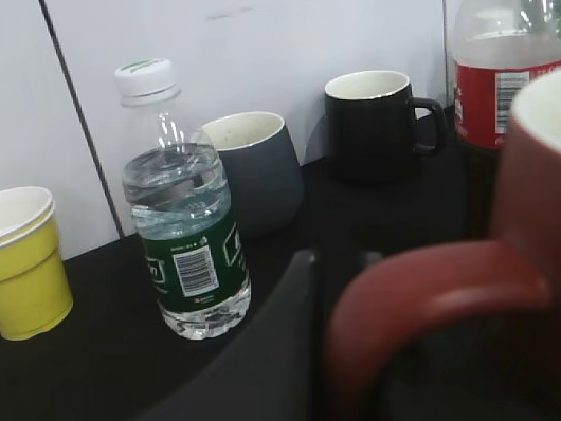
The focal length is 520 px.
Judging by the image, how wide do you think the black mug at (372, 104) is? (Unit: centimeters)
10.6 centimeters.
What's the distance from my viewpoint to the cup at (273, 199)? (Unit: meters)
0.399 meters.
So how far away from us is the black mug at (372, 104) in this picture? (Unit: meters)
0.429 meters.
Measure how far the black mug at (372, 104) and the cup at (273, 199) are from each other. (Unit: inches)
4.4 inches.
